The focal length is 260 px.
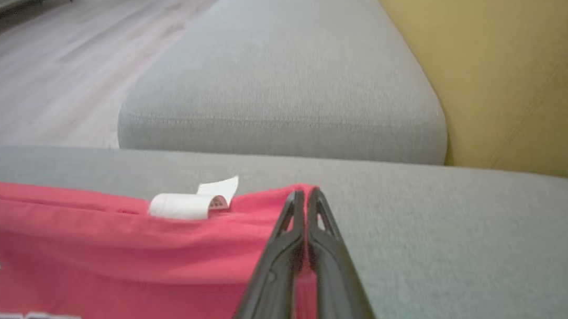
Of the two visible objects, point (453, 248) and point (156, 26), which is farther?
point (156, 26)

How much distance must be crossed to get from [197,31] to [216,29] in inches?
1.77

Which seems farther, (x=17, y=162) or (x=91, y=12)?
(x=91, y=12)

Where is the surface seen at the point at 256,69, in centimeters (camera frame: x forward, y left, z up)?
(44.7, 4.5, 15.0)

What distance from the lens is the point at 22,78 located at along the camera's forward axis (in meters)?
1.288

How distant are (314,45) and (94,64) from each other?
1.350m

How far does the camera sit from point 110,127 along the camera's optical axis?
37.74 inches

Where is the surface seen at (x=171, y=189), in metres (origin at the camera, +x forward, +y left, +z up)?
(0.244, 0.103, -0.028)

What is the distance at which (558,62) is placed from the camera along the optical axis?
258 millimetres

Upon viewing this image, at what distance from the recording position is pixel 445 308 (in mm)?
150

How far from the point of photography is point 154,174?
26.6 centimetres

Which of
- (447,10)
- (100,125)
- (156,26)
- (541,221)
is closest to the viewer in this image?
(541,221)

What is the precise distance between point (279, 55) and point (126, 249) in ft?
1.329

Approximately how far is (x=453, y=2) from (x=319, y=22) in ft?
0.879

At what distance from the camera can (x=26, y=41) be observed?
65.69 inches

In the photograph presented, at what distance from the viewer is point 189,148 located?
0.408 metres

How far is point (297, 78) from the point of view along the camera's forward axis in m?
0.426

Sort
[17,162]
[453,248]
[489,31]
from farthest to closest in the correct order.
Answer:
[489,31]
[17,162]
[453,248]

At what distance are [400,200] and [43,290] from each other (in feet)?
0.890

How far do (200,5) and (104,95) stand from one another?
4.409ft

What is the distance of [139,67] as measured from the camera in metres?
1.311

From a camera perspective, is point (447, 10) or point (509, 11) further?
point (447, 10)

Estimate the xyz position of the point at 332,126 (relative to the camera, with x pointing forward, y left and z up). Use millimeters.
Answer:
(382, -72, 48)
